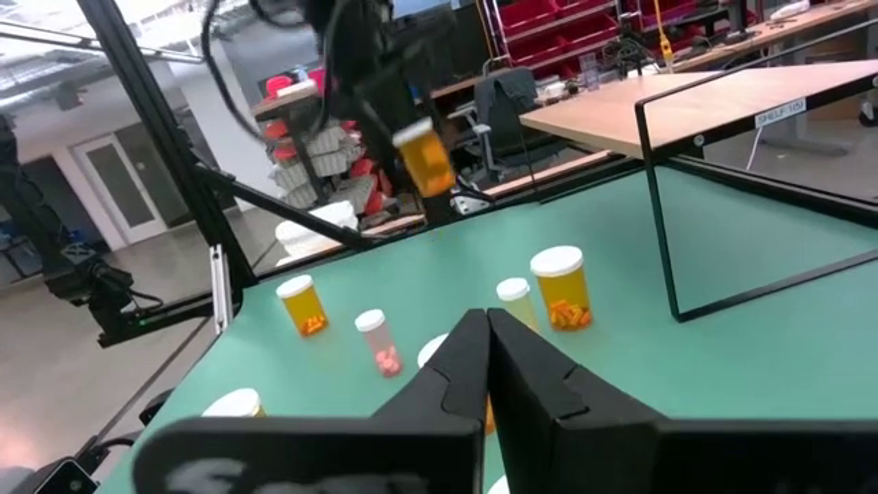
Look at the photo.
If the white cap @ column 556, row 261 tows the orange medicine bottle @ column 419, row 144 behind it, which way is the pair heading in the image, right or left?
right
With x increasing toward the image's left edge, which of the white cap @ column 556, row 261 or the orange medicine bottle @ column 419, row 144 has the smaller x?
the white cap
